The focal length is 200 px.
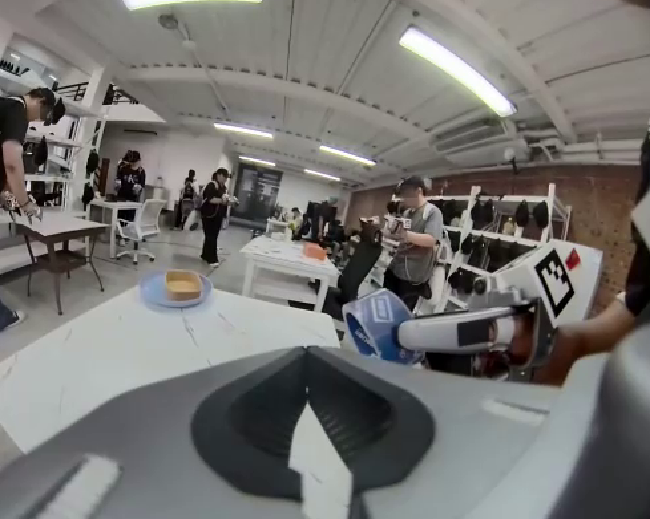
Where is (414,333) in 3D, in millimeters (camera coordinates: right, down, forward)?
(74, 61, 157)

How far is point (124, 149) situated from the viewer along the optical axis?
3.261 metres

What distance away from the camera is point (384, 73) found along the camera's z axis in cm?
176.3

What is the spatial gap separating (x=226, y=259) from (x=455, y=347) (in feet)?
11.656

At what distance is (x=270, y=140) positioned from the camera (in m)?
4.268

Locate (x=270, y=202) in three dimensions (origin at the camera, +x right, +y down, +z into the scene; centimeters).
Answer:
(-135.9, -145.1, 480.6)

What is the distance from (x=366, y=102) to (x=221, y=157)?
3.638 m

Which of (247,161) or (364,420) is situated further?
(247,161)

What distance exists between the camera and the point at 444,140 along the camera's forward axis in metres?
2.586

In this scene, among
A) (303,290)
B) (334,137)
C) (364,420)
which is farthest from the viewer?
(334,137)

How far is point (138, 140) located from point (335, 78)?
5.160 m

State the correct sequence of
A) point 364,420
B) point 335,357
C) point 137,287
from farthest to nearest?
point 137,287
point 335,357
point 364,420

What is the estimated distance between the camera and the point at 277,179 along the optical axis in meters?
4.711

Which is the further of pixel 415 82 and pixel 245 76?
pixel 245 76

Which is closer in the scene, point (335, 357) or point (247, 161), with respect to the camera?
point (335, 357)

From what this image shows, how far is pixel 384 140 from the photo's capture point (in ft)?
11.767

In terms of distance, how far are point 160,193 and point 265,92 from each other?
3751 mm

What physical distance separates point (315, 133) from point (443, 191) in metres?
2.859

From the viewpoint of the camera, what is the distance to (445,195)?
306.3 centimetres

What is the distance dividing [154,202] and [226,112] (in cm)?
266.7

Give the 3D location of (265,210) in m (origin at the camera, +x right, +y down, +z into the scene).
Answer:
(-1.500, -1.252, 4.824)

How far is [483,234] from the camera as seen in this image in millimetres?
2061

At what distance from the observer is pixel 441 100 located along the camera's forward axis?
1.934 metres
